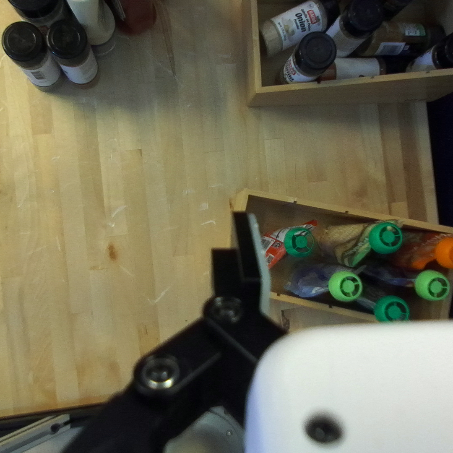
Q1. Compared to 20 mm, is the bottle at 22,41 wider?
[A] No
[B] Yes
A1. B

